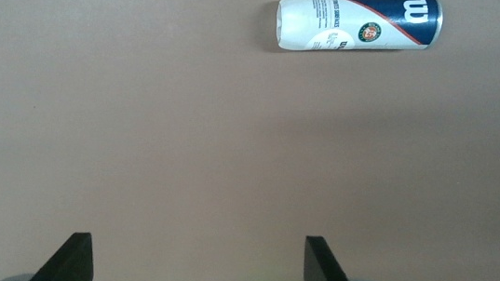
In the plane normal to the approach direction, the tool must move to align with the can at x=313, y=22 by 13.2 cm right and 16.4 cm up.
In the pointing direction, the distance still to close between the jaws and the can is 33.1 cm.
